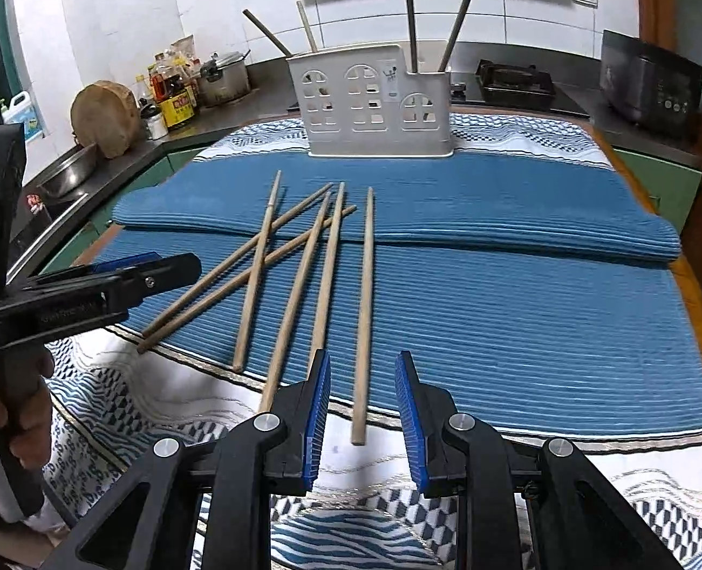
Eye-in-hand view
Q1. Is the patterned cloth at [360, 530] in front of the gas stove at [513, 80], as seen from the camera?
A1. Yep

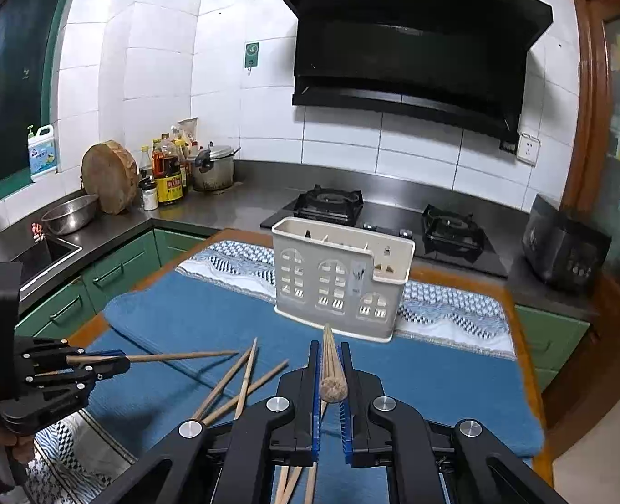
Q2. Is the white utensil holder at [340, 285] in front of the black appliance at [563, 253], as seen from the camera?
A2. Yep

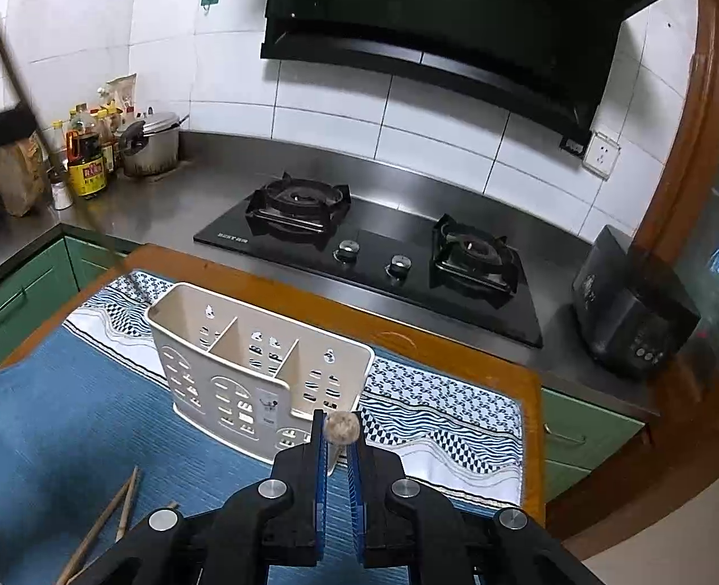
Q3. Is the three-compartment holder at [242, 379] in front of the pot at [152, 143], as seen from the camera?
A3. Yep

